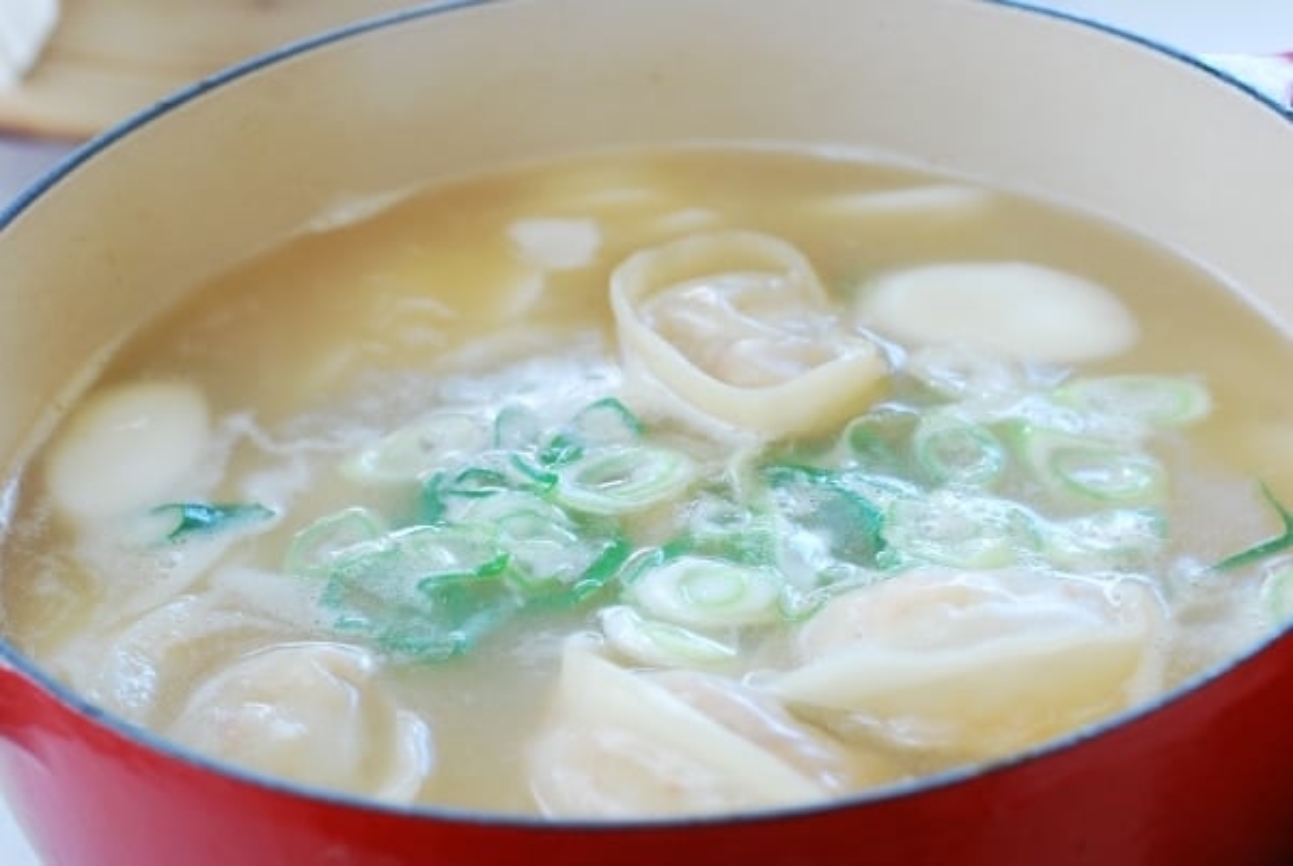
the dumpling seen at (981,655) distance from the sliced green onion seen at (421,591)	10.9 cm
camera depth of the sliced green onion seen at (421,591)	51.3 cm
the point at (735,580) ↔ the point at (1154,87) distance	16.6 cm
